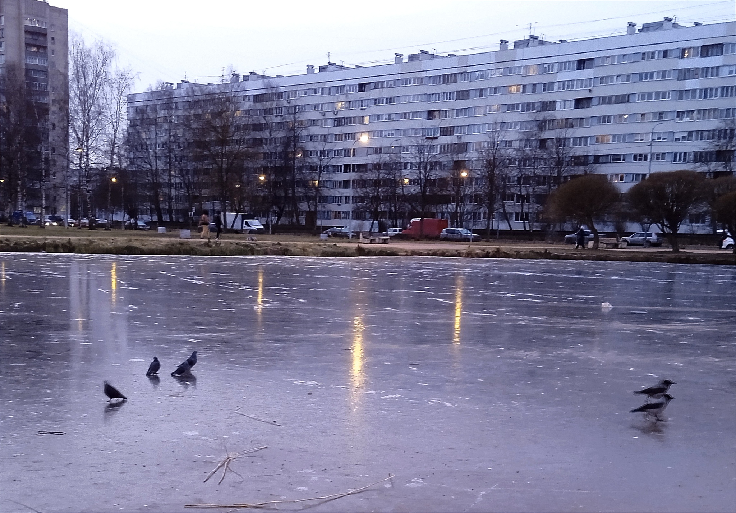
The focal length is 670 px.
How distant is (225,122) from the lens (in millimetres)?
69062

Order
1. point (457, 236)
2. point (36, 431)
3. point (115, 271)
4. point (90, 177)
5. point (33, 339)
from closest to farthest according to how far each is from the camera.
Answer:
1. point (36, 431)
2. point (33, 339)
3. point (115, 271)
4. point (90, 177)
5. point (457, 236)

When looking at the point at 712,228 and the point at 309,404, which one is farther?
the point at 712,228

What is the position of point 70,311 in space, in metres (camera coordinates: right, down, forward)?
(-5.43, 1.00, 12.29)

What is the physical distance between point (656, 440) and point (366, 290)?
12.1 metres

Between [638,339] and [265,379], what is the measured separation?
20.8 ft

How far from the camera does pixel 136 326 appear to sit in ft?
35.4

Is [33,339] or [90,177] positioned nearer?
[33,339]

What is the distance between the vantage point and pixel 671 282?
79.3 ft

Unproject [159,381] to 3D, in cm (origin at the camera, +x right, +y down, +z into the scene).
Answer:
(-226, 135, 730)

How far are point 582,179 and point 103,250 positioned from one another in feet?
99.0

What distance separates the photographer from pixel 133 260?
26.4 meters

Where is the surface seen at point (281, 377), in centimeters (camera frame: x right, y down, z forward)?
(-97, 136, 759)

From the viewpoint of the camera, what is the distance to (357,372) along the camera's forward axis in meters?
7.91

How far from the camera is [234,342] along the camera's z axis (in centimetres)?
967

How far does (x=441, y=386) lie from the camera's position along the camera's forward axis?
7340mm

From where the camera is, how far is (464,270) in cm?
2695

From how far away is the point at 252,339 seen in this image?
991 centimetres

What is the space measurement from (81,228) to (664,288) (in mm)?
53584

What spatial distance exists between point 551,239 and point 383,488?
64793 millimetres

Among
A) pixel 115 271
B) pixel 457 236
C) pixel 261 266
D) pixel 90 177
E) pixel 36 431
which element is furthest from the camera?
pixel 457 236

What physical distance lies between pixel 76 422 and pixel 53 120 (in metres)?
65.1

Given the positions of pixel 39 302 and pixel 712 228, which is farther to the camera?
pixel 712 228
